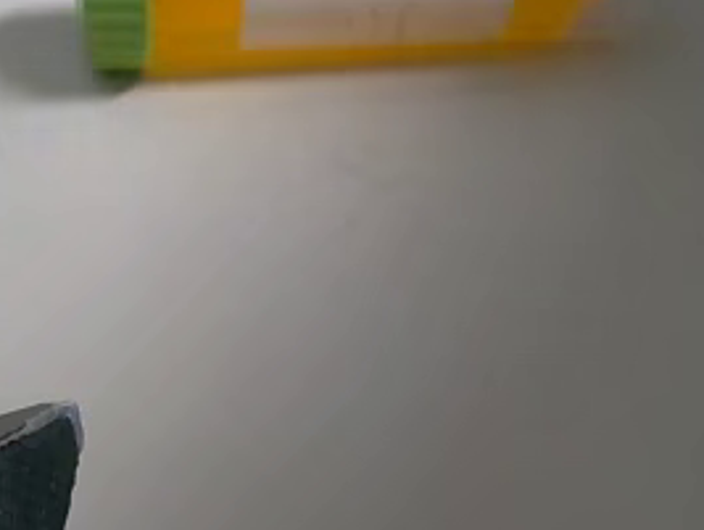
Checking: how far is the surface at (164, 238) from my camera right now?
approximately 174mm

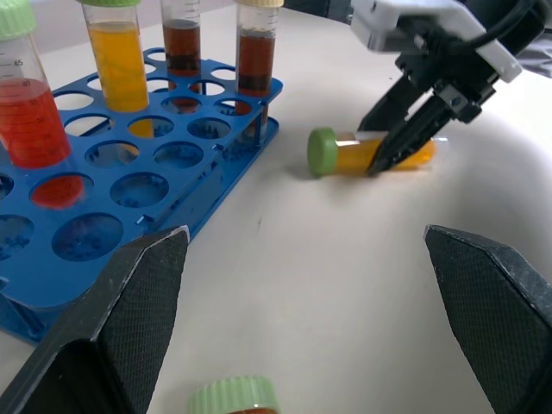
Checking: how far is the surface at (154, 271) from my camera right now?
approximately 76mm

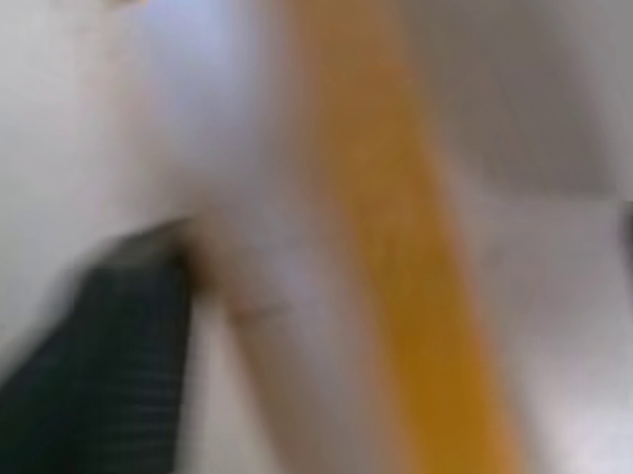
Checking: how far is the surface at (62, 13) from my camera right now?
approximately 106mm

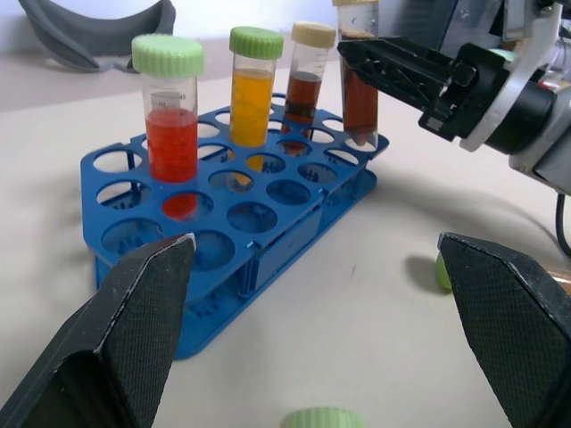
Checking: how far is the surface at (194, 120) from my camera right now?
approximately 195mm

